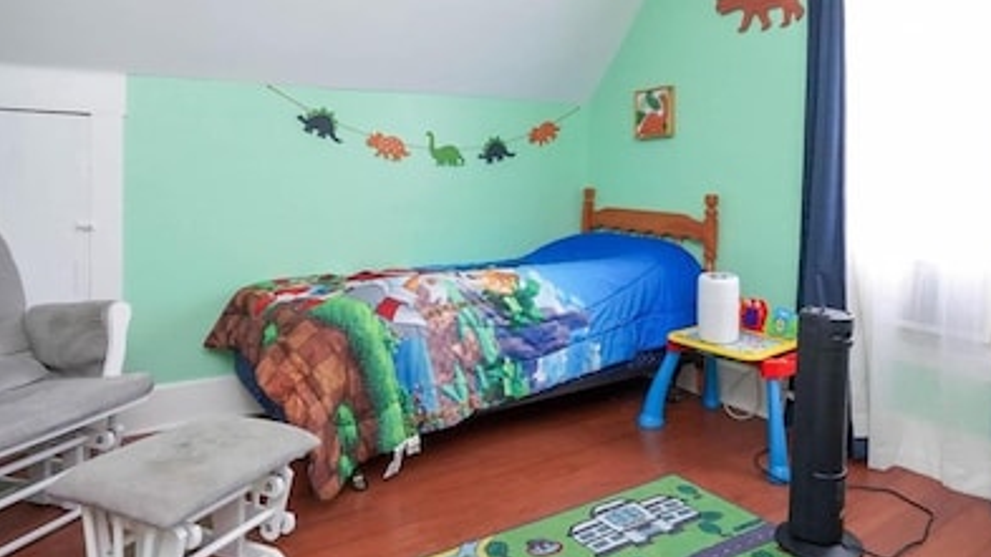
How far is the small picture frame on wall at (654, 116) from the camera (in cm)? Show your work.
Edge pixels: (654, 85), (654, 141)
Actual span ~ 28.6 cm
Apparent span = 141 - 85 = 56 px
Focal length ~ 730 px
Distance from the camera = focal length * actual span / apparent span = 730 * 28.6 / 56 = 372.8 cm
